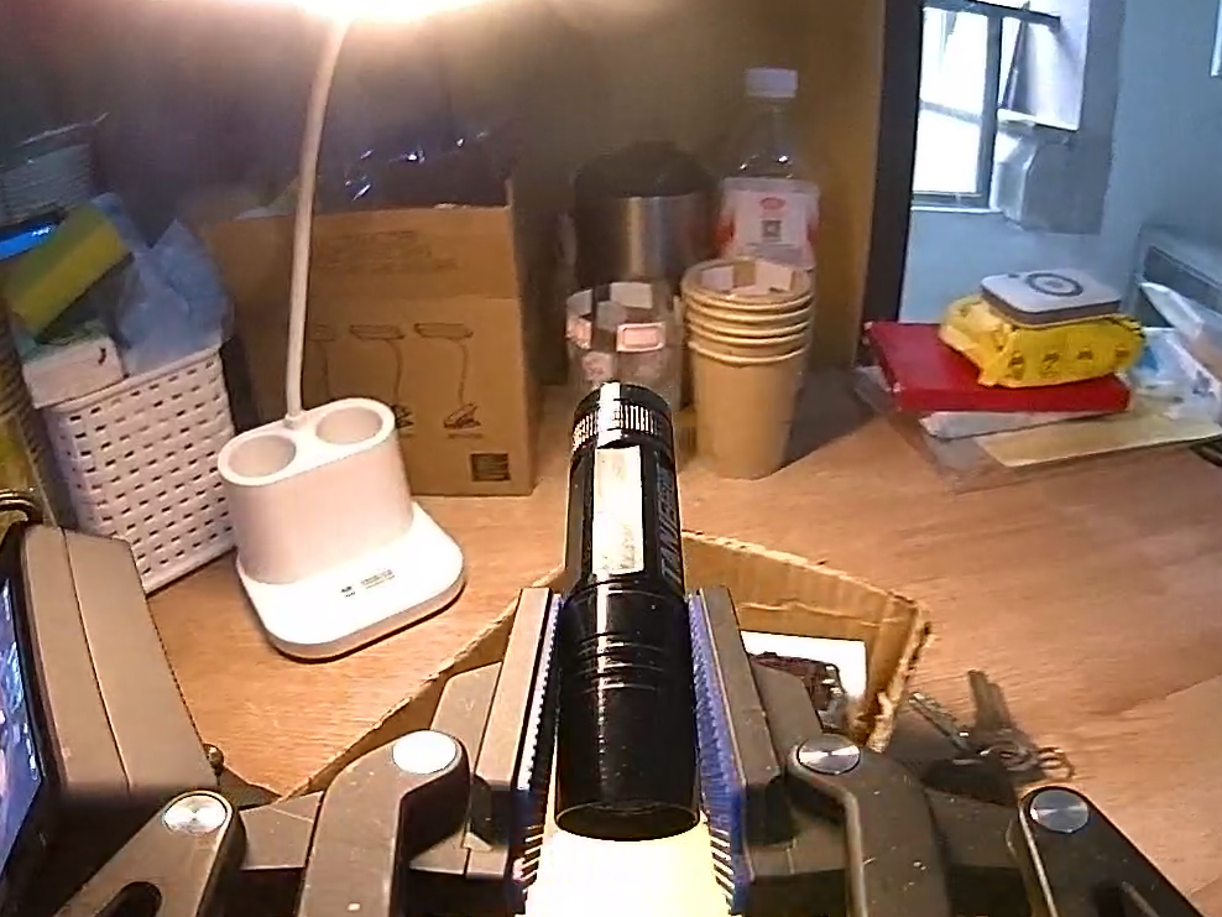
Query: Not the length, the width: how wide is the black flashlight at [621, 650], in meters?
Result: 0.019 m
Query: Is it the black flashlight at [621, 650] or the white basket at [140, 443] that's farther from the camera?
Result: the white basket
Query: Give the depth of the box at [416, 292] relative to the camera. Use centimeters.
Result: 36.5 cm
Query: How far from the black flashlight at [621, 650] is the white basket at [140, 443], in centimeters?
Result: 30.6 cm
